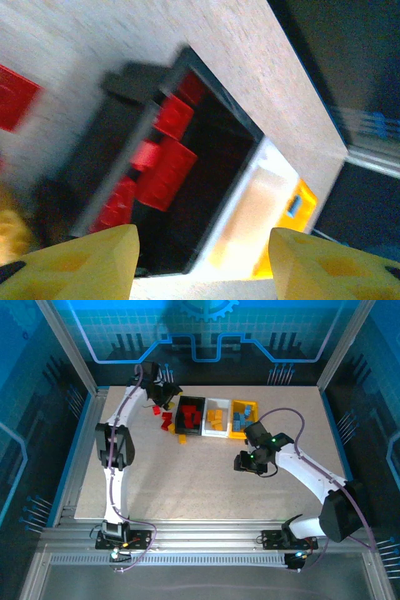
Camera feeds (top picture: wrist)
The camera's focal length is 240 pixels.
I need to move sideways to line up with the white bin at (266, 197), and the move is 3.2 inches to the right.
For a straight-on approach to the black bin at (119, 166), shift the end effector 1.8 inches to the left and 0.2 inches up.
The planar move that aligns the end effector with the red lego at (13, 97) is 4.3 inches to the left and 1.5 inches up.
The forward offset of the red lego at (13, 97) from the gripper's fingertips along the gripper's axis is 2.6 inches.
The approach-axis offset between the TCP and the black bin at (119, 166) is 1.8 inches.
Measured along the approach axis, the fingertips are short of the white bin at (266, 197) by 7.5 inches.
